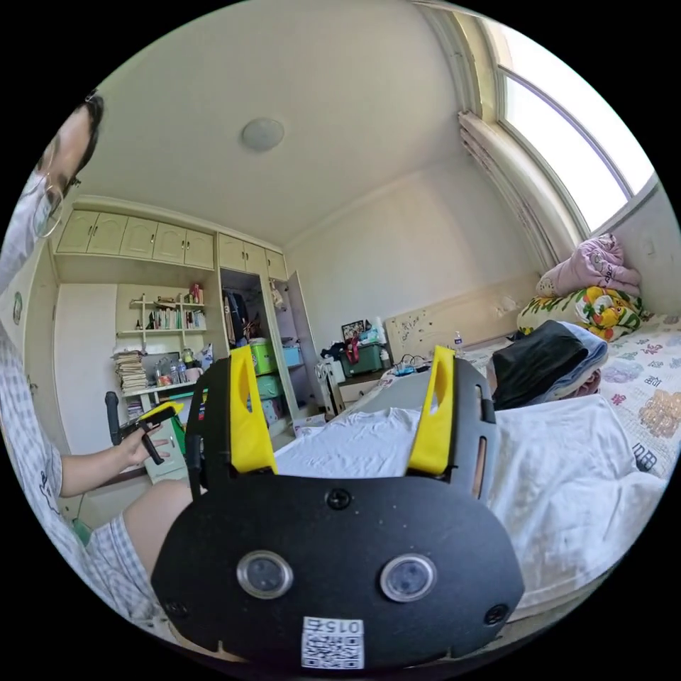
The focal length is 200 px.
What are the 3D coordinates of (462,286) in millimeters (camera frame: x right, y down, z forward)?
(2038, -1028, 2977)

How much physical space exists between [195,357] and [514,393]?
4.248 m

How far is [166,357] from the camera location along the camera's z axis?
257.1 centimetres

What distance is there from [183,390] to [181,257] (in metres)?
2.275

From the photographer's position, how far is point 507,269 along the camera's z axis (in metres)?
2.563

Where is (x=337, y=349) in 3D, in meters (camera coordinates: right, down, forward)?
(-0.093, 0.027, 3.605)

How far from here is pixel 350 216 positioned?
12.882ft

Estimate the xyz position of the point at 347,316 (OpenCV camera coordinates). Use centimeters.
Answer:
(9.6, -64.4, 405.4)

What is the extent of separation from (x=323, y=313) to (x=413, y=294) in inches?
75.57

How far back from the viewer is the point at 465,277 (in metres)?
2.940

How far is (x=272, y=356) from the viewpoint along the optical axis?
3889mm

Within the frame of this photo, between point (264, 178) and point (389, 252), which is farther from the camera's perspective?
point (389, 252)

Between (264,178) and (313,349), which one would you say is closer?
(264,178)

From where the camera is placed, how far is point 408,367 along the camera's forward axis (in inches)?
106.50

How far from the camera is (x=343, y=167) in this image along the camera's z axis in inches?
109.98

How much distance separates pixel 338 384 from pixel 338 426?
85.94 inches

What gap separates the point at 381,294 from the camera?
369.6 cm

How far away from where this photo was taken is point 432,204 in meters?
3.083

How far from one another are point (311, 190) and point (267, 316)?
267.0 cm

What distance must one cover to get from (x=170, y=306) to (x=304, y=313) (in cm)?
278.8
